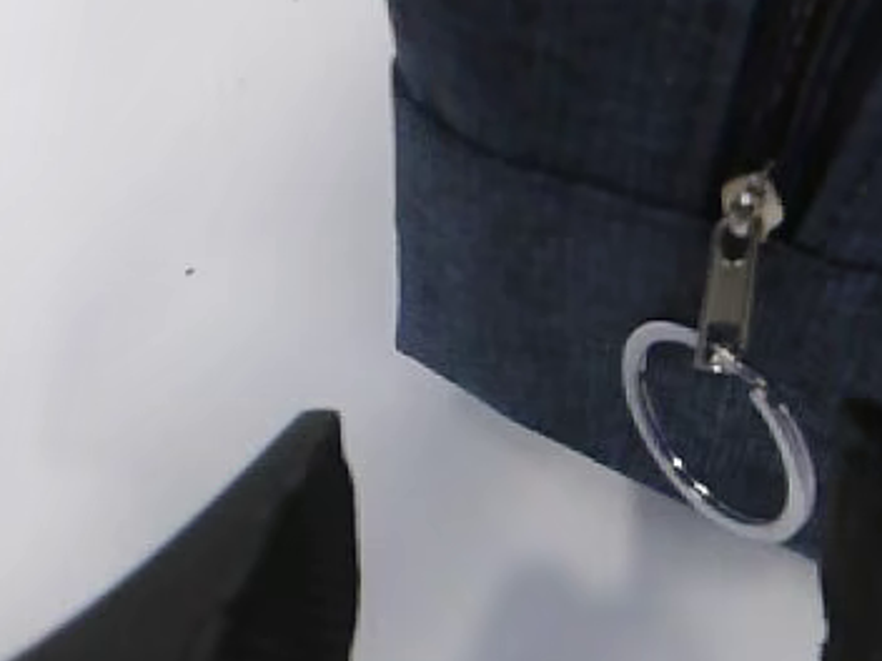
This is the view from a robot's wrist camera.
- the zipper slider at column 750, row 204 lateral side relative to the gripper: Right.
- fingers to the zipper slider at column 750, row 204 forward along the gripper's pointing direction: 15 millimetres.
